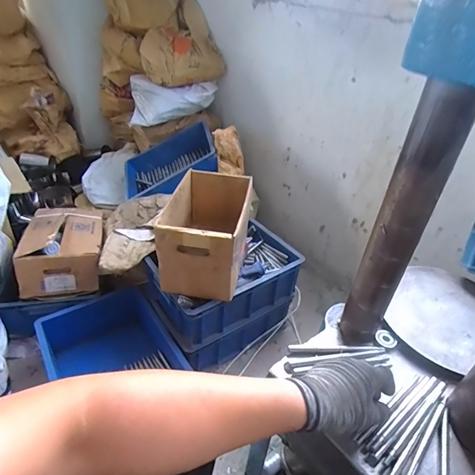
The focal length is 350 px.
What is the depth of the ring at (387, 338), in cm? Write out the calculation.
Opposite edges: (377, 330), (393, 348)
True size ≈ 4.2 cm
Apparent size = √((393 − 377)² + (348 − 330)²) = 24 px
Depth = focal length × true size ÷ apparent size = 350 × 4.2 ÷ 24 = 61.2 cm
